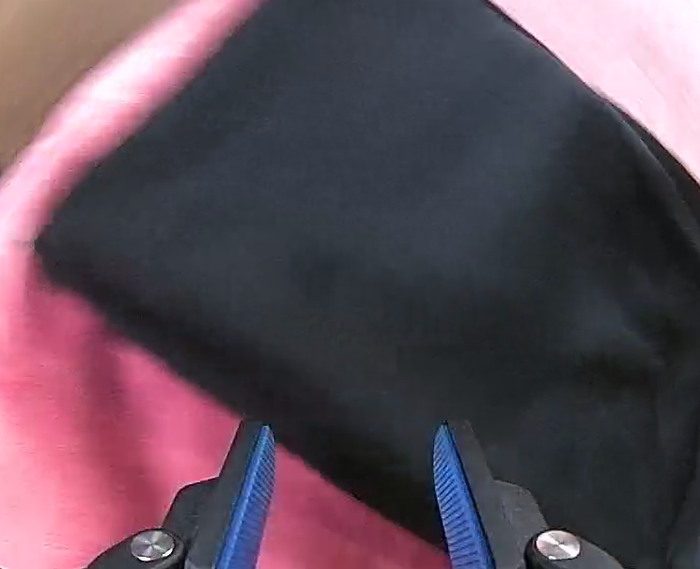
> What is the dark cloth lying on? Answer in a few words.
pink fabric
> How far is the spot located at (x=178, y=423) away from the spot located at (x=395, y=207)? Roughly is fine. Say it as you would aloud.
One hundred one millimetres.
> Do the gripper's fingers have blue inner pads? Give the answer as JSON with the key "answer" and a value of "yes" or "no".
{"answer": "yes"}
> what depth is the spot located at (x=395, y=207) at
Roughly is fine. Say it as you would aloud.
One hundred ninety-seven millimetres.
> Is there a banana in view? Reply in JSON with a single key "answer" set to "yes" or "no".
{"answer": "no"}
